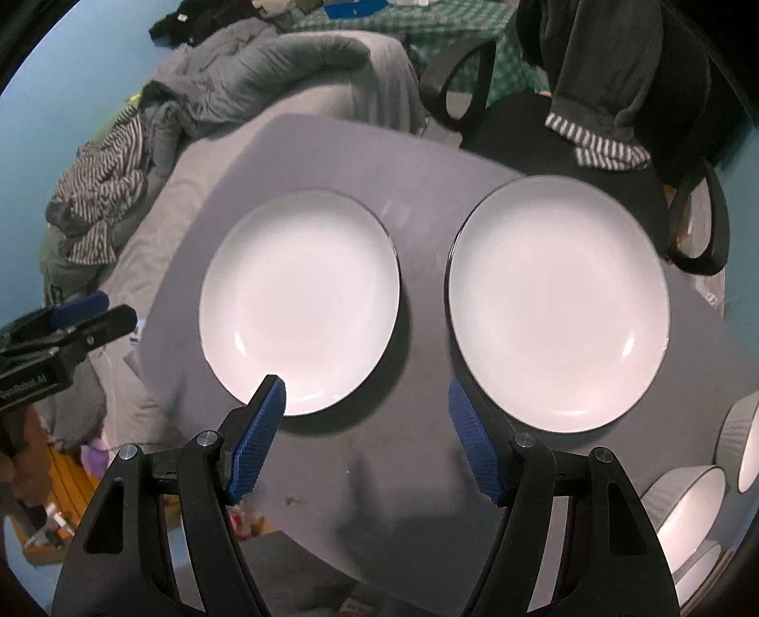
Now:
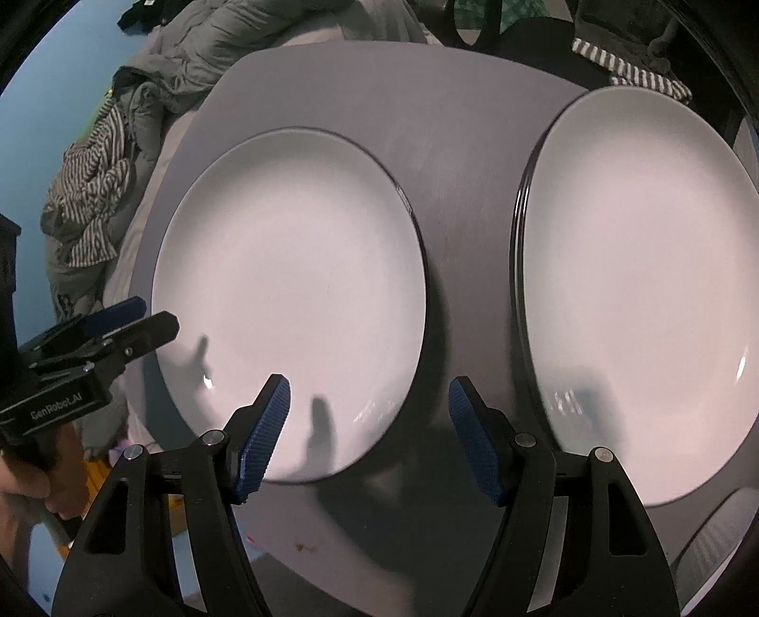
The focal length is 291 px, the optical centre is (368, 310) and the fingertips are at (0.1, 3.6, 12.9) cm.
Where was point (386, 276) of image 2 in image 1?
[375, 292]
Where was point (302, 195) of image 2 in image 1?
[317, 235]
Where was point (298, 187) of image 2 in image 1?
[314, 229]
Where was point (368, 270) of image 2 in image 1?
[363, 288]
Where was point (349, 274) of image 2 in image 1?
[350, 291]
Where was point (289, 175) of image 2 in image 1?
[308, 221]
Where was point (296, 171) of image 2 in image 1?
[314, 219]
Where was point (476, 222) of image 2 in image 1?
[432, 261]
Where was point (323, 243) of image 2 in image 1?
[332, 270]
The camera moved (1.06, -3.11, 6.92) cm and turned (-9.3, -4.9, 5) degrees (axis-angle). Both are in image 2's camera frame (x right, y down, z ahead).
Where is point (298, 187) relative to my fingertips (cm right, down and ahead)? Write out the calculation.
In image 1: (314, 229)
Lens distortion: too large to triangulate
Depth ≈ 12.7 cm
Right of the camera ≈ -3.3 cm
Down from the camera ≈ -5.8 cm
Offset = (right, down, depth) - fingertips = (-3.3, -5.8, 12.7) - (0.1, 3.6, 12.9) = (-3.4, -9.4, -0.2) cm
Between the fingers? no
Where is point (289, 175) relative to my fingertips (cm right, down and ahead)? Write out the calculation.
In image 1: (308, 221)
Lens distortion: too large to triangulate
Depth ≈ 12.6 cm
Right of the camera ≈ -3.8 cm
Down from the camera ≈ -6.5 cm
Offset = (right, down, depth) - fingertips = (-3.8, -6.5, 12.6) - (0.1, 3.6, 12.9) = (-3.9, -10.1, -0.3) cm
Between the fingers? no
